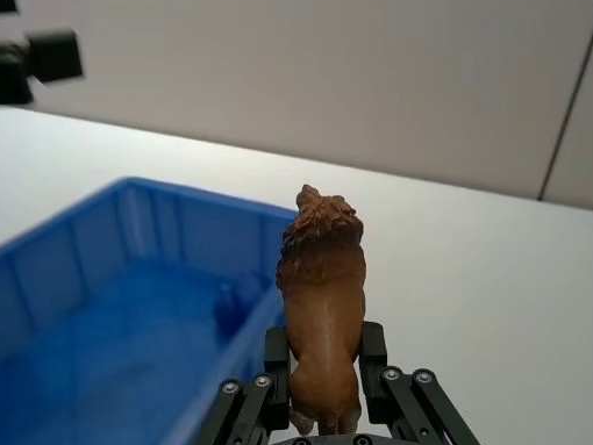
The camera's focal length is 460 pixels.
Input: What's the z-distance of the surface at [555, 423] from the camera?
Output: Maybe 0.274 metres.
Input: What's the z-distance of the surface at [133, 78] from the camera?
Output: Maybe 0.640 metres.
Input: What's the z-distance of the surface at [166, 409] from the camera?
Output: Maybe 0.269 metres.
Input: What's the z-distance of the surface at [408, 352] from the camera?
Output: Maybe 0.322 metres.
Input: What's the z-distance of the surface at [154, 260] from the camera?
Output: Maybe 0.392 metres.
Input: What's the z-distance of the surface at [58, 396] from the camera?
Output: Maybe 0.274 metres.
